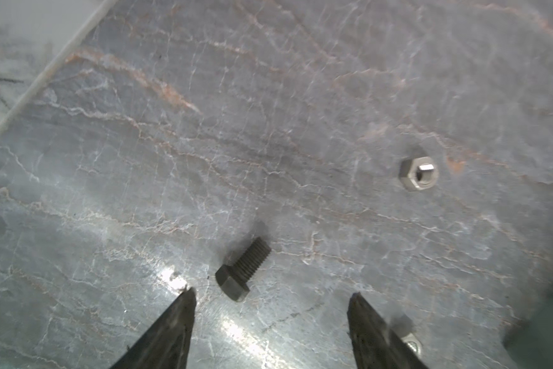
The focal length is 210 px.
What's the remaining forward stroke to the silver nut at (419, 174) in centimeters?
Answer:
Estimated 9.1cm.
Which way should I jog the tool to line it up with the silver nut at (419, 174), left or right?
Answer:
Right, no doubt.
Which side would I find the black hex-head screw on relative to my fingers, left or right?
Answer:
Going by the photo, left.
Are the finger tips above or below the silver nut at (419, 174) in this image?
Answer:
The finger tips appear below the silver nut at (419, 174) in the image.
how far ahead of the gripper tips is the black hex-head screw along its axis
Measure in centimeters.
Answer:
Roughly 4.2cm ahead of the tips.
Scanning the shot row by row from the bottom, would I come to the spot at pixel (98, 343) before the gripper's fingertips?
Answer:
Yes.
